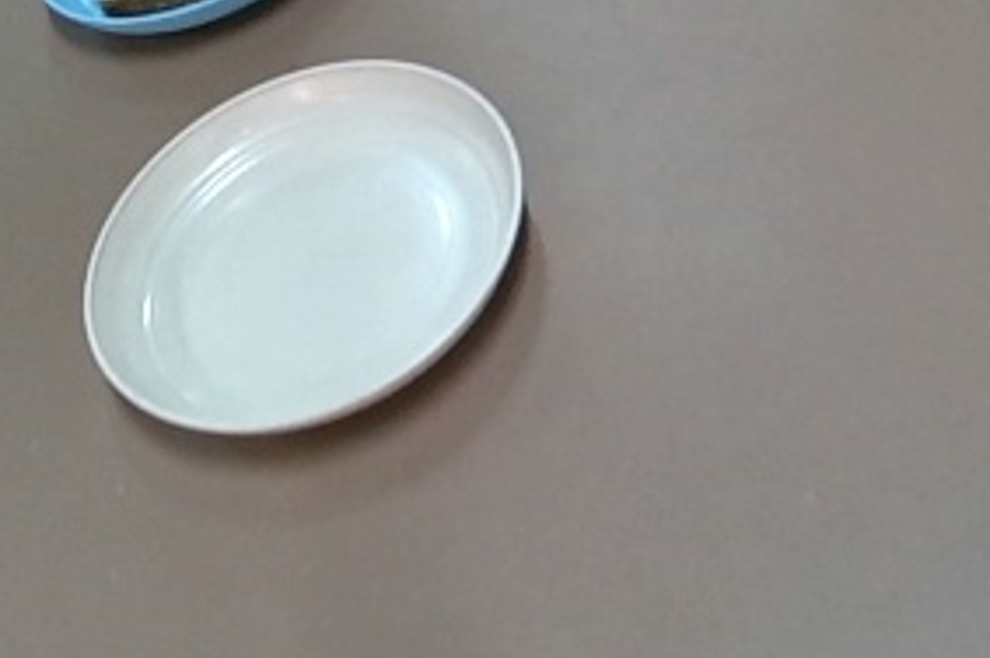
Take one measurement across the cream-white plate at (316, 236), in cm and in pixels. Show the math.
True span ≈ 19.7 cm
Edge pixels: (94, 355), (513, 145)
Span in the image = √((513 − 94)² + (355 − 145)²) = 469 px
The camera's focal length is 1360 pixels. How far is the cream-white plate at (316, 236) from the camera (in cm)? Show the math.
Distance = focal length × true span ÷ span in the image = 1360 × 19.7 ÷ 469 = 57.1 cm
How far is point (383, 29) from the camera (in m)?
0.69
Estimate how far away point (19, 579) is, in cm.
53.2
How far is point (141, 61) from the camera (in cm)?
72.0
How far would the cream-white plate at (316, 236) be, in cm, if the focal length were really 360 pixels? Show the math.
Distance = focal length × true span ÷ span in the image = 360 × 19.7 ÷ 469 = 15.1 cm
